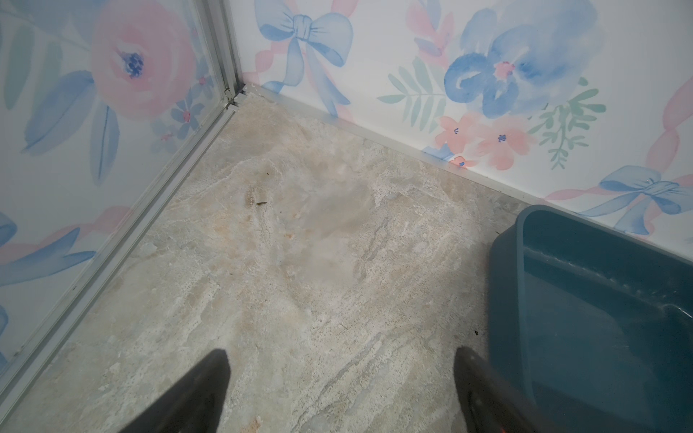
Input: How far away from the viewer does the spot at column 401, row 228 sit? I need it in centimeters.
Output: 34.3 centimeters.
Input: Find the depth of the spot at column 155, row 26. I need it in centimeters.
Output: 28.1 centimeters.
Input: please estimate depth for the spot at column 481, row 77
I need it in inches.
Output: 12.6 inches.
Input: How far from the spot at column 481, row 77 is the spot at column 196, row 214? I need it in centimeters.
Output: 40.3 centimeters.
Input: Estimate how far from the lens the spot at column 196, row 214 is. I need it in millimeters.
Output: 299 millimeters.
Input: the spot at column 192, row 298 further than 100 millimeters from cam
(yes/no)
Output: Yes.
